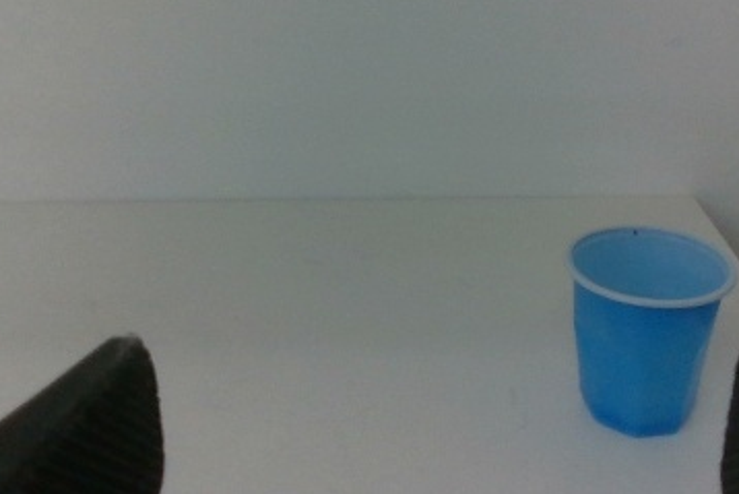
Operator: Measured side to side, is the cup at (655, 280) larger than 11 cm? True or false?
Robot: False.
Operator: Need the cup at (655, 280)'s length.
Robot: About 9.2 cm.
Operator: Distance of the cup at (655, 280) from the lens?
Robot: About 42.3 cm.
